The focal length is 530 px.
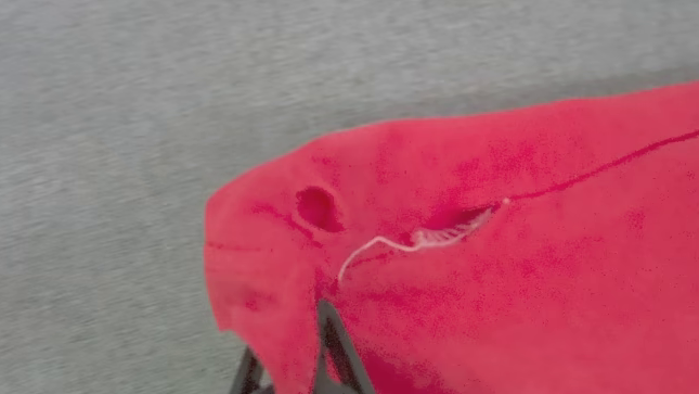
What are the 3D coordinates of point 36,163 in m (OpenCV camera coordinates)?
(-0.118, -0.013, 0.192)

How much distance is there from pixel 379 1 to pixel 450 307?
0.116 metres

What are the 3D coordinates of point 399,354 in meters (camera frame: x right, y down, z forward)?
(0.015, 0.047, 0.158)

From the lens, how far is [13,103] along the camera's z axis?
0.198 metres

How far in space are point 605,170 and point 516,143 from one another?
0.103ft

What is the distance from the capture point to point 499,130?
0.551 ft

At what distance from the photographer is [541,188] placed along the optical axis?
0.172 meters

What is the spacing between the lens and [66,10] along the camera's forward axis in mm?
208

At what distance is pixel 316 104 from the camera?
19.5 cm

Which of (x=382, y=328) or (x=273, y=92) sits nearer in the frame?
(x=382, y=328)

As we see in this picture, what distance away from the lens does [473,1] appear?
0.671ft

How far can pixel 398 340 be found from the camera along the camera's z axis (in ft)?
0.520

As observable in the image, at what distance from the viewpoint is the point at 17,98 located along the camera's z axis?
0.199 metres

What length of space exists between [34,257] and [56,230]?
1.3 cm

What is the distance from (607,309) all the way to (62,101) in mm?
205

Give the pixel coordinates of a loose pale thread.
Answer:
(392, 244)
